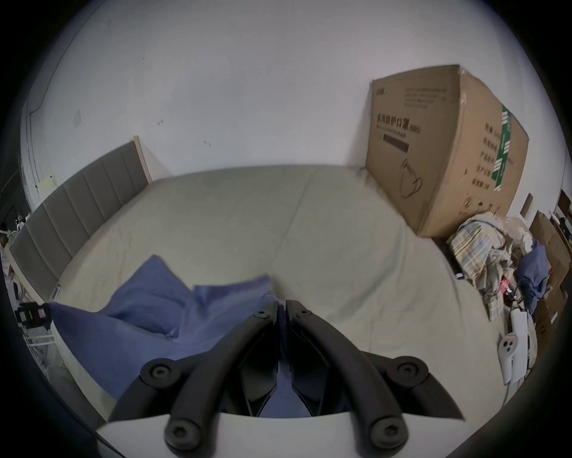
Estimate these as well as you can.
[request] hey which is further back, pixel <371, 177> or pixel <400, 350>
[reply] pixel <371, 177>
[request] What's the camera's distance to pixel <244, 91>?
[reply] 67 cm
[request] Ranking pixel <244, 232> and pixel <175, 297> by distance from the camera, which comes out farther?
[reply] pixel <244, 232>
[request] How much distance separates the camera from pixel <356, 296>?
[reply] 29 cm
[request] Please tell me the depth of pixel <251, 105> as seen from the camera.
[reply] 72 cm
